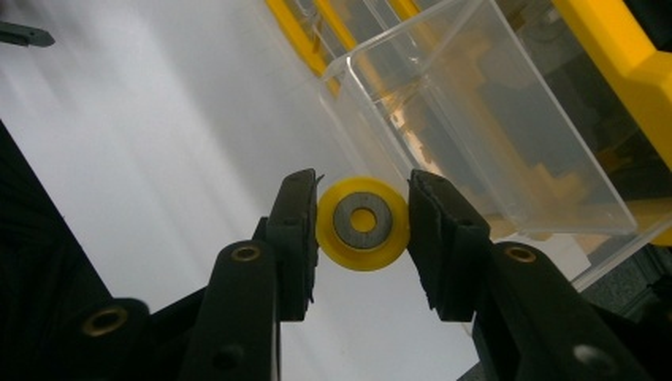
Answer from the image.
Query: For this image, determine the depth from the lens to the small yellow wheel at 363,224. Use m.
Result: 0.090 m
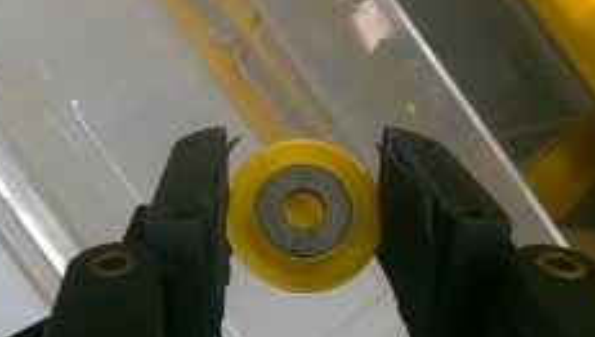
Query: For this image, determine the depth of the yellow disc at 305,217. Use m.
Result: 0.092 m
